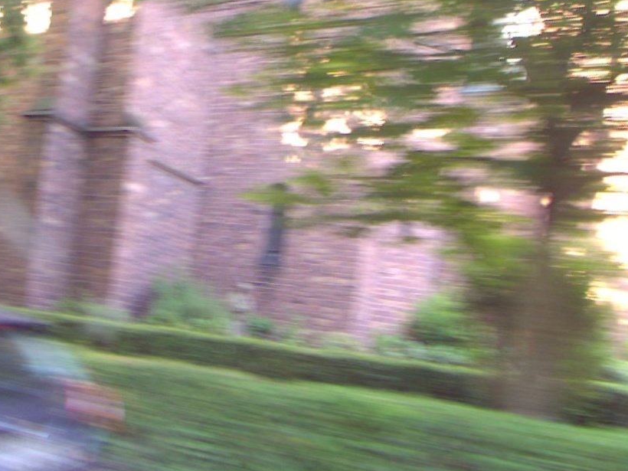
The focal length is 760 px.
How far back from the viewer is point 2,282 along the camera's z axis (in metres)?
16.7

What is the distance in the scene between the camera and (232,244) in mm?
20083

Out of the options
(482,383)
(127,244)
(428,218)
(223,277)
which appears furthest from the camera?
(223,277)

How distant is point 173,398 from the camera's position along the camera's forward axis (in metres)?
5.65

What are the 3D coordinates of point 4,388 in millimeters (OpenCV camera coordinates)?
(-1331, 625, 3060)

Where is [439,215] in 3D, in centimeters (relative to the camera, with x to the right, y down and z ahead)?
(145, -21, 942)

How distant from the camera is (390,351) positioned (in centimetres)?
1623

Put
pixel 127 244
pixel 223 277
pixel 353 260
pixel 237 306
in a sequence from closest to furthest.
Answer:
pixel 127 244, pixel 237 306, pixel 353 260, pixel 223 277

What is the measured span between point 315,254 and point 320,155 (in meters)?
13.6

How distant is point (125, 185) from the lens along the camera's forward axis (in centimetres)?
1579

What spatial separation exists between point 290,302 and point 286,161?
13.9m

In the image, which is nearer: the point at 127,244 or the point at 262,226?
the point at 127,244

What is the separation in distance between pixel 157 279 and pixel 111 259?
2367 millimetres

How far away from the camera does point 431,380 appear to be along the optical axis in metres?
13.3

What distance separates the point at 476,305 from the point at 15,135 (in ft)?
37.4

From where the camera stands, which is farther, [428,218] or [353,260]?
[353,260]

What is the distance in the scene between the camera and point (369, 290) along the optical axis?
19269mm

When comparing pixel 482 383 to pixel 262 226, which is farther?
pixel 262 226

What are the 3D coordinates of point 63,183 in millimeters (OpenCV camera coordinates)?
(-5287, -1103, 15622)

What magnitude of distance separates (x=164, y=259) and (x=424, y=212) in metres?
10.7

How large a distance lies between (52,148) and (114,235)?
2136 millimetres

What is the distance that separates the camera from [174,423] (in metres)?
5.69

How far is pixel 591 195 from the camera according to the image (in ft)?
22.8
